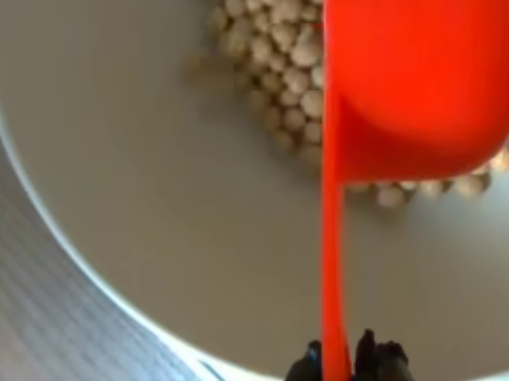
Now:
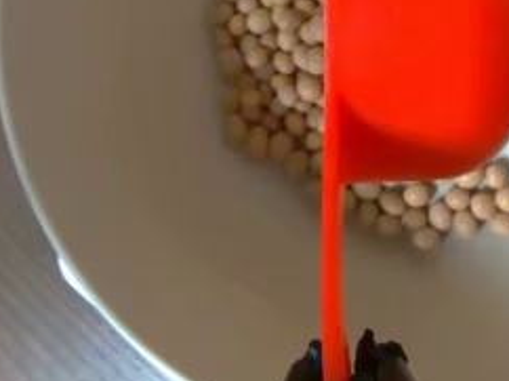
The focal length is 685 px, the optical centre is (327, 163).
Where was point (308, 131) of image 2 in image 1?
[286, 89]
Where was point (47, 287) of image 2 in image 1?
[40, 246]
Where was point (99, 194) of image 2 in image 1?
[73, 140]
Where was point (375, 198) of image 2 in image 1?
hidden
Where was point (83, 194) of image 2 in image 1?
[56, 138]
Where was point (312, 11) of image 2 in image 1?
out of view
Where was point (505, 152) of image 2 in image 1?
hidden
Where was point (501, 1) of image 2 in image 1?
moved
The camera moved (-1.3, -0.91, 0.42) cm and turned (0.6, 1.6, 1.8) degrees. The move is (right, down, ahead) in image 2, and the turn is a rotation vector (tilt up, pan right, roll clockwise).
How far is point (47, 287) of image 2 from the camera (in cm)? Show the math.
Match in image 1: (40, 246)
Lens distortion: small
With the camera's turn undone = (40, 246) rotated by (-0.6, -1.6, -1.8) degrees = (20, 264)
Shift in x = 20 - 47 = -27 px
Pixels from centre = 20 - 327 = -307 px
Depth = (focal length × move right - pixels from centre × move ahead) / shift = (685 × (-1.3) - (-307) × 0.42) / (-27) = (-890.5 - (-128.94)) / (-27) = -761.56 / (-27) = 28.2 cm
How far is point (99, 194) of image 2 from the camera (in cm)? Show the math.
Match in image 1: (73, 140)
Lens distortion: small
With the camera's turn undone = (73, 140) rotated by (-0.6, -1.6, -1.8) degrees = (51, 155)
Shift in x = 51 - 99 = -48 px
Pixels from centre = 51 - 327 = -276 px
Depth = (focal length × move right - pixels from centre × move ahead) / shift = (685 × (-1.3) - (-276) × 0.42) / (-48) = (-890.5 - (-115.92)) / (-48) = -774.58 / (-48) = 16.1 cm
